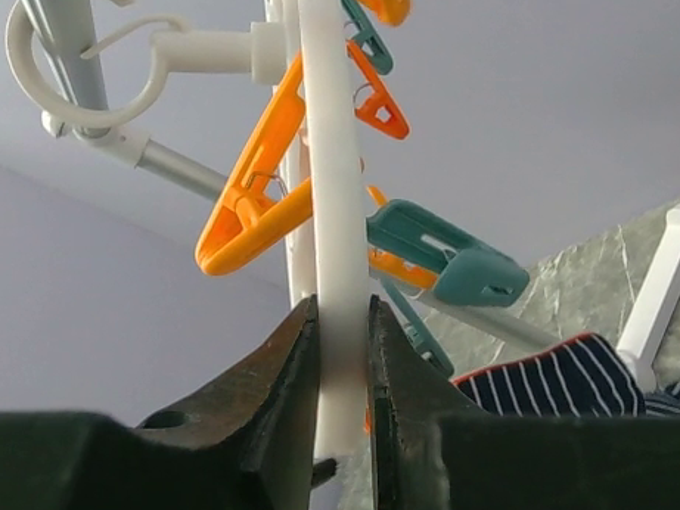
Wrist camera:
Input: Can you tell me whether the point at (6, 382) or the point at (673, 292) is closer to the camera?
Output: point at (673, 292)
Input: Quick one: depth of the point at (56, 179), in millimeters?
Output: 912
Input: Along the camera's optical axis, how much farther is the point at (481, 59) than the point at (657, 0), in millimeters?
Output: 90
